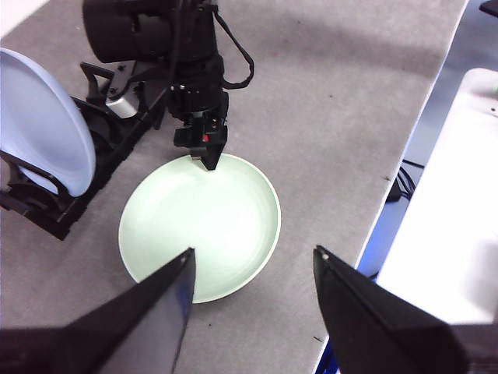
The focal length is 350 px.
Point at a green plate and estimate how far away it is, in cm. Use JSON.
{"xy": [203, 226], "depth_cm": 45.5}
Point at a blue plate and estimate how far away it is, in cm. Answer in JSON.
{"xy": [39, 117], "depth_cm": 45.1}
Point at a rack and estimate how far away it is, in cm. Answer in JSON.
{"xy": [47, 211], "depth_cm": 46.9}
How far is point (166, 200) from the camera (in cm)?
47.6
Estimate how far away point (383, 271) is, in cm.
40.9
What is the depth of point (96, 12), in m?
0.310
